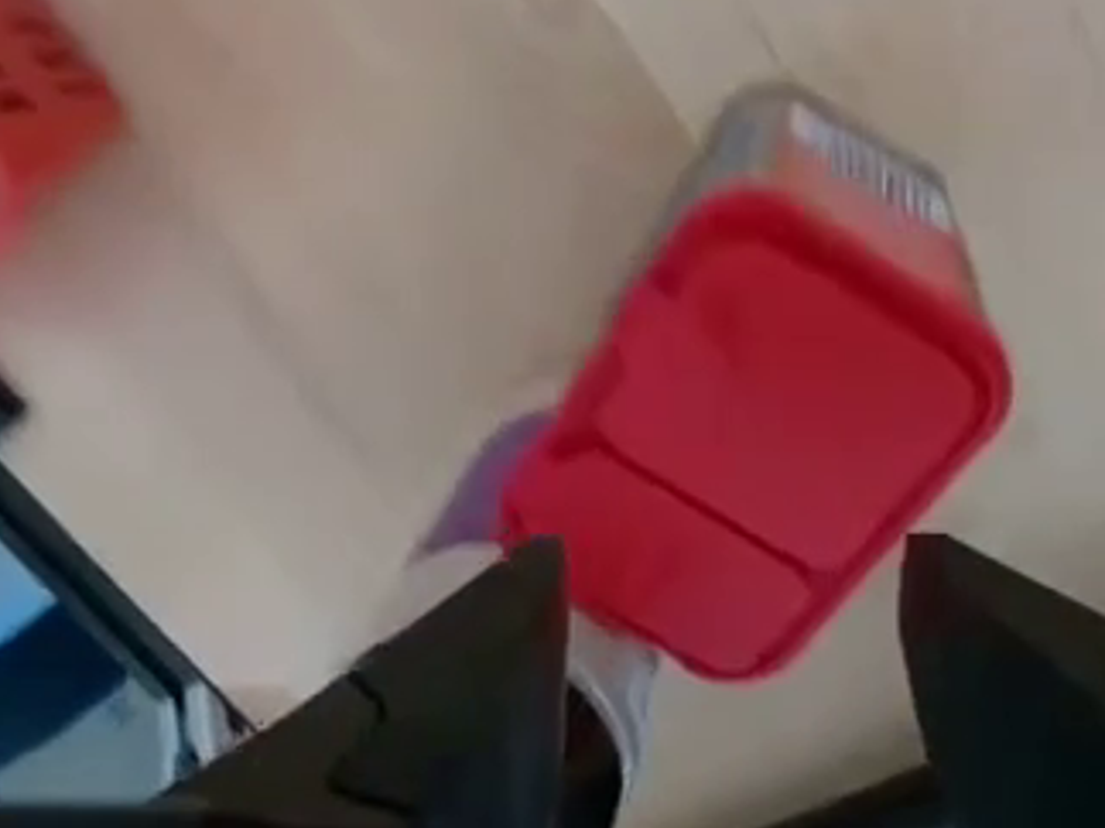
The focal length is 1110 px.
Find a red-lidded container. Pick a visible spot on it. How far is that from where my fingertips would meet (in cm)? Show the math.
Where the fingertips would meet: pixel (732, 578), depth: about 10.9 cm
Red-lidded container: pixel (774, 419), depth: about 14.0 cm
Forward = object depth - fingertip depth = 14.0 - 10.9 = 3.1 cm
Right of the fingertips: about 0.8 cm
Down from the fingertips: about -1.5 cm
Distance = sqrt(forward^2 + right^2 + down^2) = sqrt(3.1^2 + 0.8^2 + (-1.5)^2) = 3.5 cm
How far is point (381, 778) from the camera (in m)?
0.061
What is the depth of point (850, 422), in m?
0.138
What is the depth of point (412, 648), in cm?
7.9
